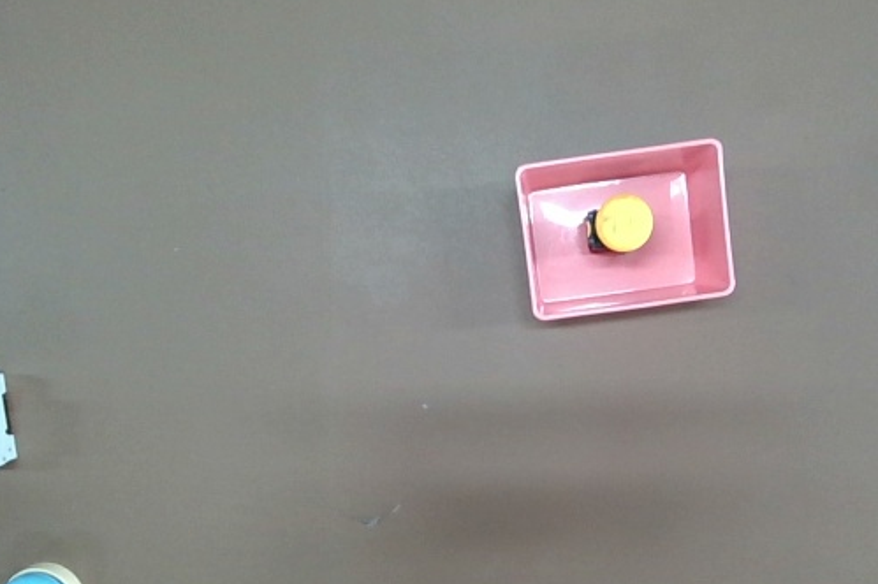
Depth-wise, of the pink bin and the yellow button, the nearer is the yellow button.
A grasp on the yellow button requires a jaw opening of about 0.04 m.
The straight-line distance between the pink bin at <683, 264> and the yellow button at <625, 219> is 0.10 m.
